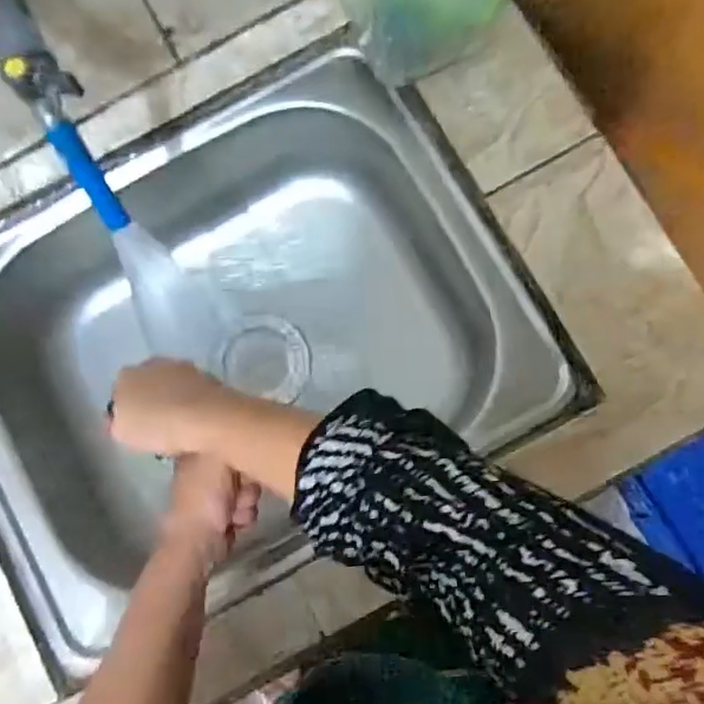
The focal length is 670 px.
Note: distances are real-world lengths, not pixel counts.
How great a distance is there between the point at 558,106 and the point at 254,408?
0.357m

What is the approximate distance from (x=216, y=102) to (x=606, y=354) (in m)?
0.402

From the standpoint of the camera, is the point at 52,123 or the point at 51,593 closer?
the point at 52,123

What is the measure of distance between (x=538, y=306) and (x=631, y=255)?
3.36 inches

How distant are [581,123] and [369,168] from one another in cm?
21.6

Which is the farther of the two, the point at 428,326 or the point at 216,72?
the point at 428,326

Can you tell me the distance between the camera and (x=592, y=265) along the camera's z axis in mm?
561

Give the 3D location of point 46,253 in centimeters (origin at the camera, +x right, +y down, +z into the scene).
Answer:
(-28.5, -9.1, 63.7)

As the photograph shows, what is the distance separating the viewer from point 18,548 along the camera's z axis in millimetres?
558

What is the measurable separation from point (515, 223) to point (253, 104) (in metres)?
0.260

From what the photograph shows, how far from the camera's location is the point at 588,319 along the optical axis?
1.799 ft

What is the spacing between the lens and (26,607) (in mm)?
540

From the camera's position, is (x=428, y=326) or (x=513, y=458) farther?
(x=428, y=326)

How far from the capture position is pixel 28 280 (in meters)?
0.629

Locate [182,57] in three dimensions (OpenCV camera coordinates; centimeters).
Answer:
(-15.1, -26.3, 62.0)

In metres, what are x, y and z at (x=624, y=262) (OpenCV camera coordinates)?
(0.225, -0.073, 0.558)

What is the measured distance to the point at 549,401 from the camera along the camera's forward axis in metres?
0.552

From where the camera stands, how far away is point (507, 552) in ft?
0.963

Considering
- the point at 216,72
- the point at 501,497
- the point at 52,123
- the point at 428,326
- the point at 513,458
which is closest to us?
the point at 501,497

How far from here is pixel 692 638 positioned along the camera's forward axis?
221 millimetres

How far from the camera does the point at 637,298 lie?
0.547m

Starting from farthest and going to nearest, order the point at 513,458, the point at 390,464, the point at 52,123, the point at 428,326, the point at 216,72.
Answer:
1. the point at 428,326
2. the point at 216,72
3. the point at 513,458
4. the point at 52,123
5. the point at 390,464

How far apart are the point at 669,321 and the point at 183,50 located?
47.9 centimetres
